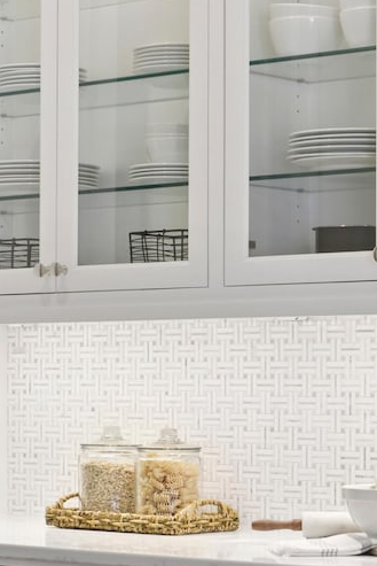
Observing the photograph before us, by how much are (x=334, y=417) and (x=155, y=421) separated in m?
0.49

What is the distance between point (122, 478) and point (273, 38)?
3.42ft

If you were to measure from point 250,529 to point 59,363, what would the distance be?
71cm

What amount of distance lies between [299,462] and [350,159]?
75 cm

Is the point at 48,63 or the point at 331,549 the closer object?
the point at 331,549

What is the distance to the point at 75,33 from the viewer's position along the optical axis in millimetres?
3047

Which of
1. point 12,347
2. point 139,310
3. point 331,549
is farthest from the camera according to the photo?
point 12,347

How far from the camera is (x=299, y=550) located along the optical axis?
95.3 inches

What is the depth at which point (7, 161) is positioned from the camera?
10.3ft

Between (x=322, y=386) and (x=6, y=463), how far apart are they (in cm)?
93

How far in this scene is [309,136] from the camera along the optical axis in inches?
107

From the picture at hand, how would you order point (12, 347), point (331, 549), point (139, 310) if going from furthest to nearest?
point (12, 347), point (139, 310), point (331, 549)

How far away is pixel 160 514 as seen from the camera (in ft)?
9.85

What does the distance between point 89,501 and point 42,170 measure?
768mm

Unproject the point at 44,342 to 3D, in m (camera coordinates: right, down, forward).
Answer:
(-0.37, 0.15, 3.45)

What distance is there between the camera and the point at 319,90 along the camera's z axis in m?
2.72

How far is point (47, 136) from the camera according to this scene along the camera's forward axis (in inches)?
120

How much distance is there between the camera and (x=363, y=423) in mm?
2955

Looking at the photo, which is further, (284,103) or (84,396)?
(84,396)

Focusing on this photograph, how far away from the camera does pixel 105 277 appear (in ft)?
9.68

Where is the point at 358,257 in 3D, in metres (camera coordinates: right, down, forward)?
(0.33, -0.05, 2.62)

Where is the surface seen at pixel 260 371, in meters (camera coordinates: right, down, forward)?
(0.17, 0.20, 3.10)
